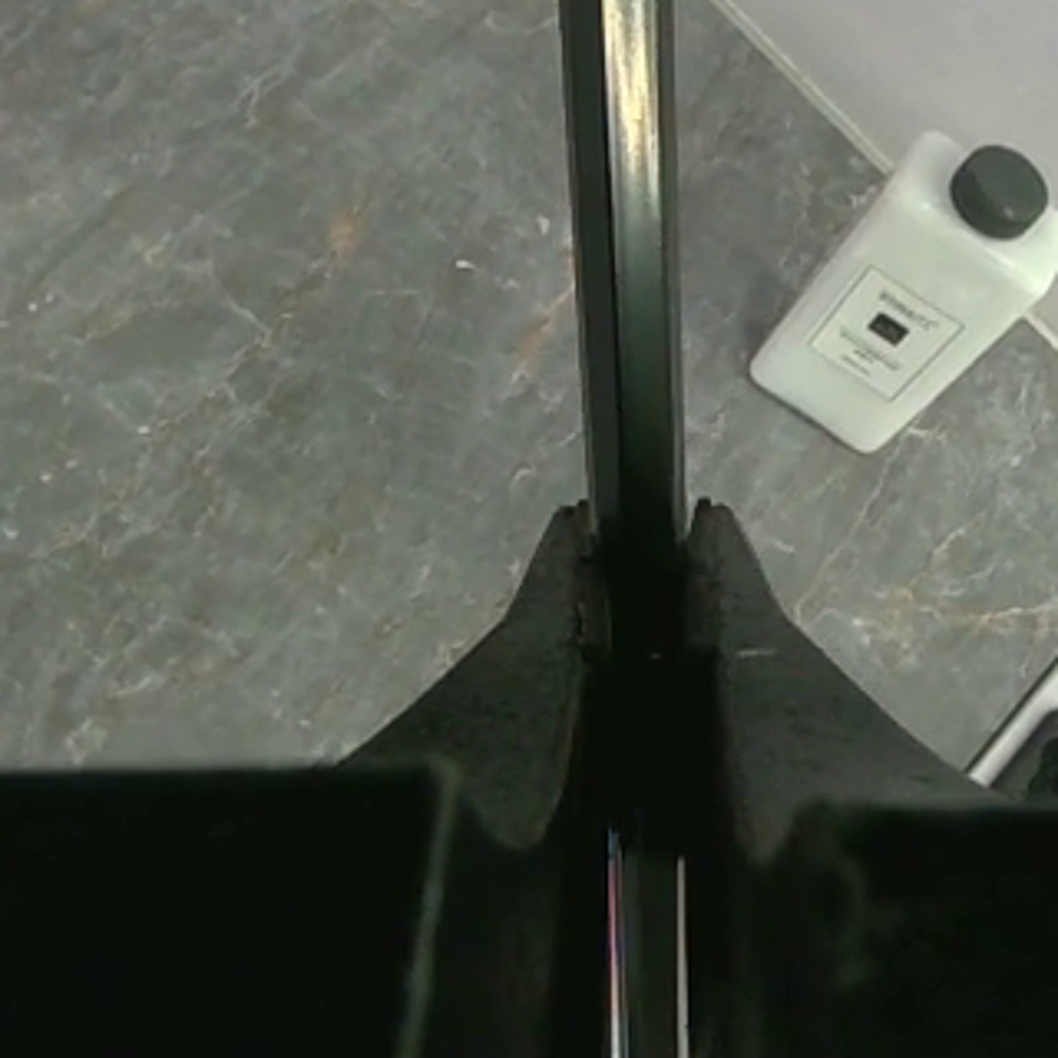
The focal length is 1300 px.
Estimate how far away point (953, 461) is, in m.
0.644
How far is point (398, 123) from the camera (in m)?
0.634
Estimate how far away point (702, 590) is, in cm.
11.7
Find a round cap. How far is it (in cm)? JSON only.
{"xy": [996, 190], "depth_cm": 48.5}
